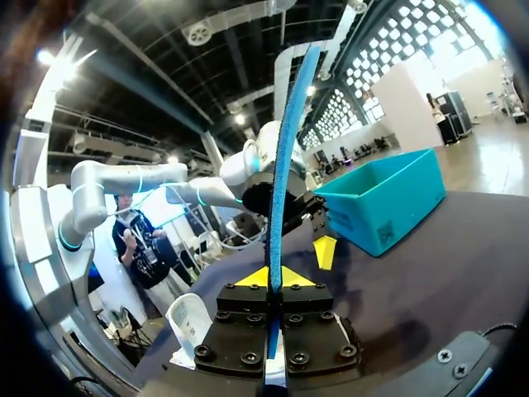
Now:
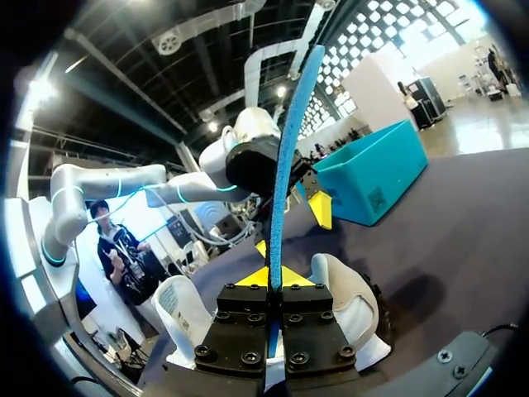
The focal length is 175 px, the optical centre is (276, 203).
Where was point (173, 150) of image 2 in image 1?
[198, 138]
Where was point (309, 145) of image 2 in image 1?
[334, 148]
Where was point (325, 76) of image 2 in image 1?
[355, 79]
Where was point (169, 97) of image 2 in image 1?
[197, 86]
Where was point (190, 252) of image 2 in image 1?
[204, 242]
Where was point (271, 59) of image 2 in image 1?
[302, 57]
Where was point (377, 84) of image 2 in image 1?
[406, 93]
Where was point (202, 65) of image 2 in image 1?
[231, 58]
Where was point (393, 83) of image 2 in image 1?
[421, 93]
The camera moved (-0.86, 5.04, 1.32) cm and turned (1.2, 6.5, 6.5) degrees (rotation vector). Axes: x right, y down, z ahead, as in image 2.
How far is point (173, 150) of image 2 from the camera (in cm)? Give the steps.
Match in image 1: (198, 138)
Lens distortion: too large to triangulate
Estimated depth ≈ 577.2 cm
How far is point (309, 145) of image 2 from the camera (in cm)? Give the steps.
Match in image 1: (334, 148)
Lens distortion: small
Without the rotation = (334, 148) rotated by (-1.2, -6.5, -6.5) degrees = (306, 149)
Disparity in y = 149 - 145 = 4 px, too small to triangulate
Estimated depth ≈ 692.4 cm
